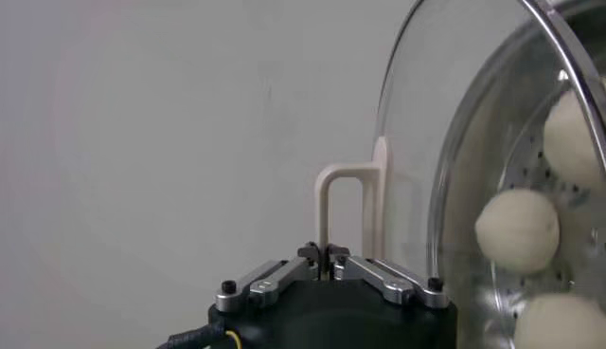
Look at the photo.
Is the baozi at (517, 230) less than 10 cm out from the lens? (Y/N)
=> N
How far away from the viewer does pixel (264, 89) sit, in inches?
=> 21.2 in
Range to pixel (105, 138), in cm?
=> 54.4 cm
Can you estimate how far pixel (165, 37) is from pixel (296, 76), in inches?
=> 9.4 in
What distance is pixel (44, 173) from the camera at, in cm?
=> 54.5 cm
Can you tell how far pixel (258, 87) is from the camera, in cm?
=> 53.7 cm
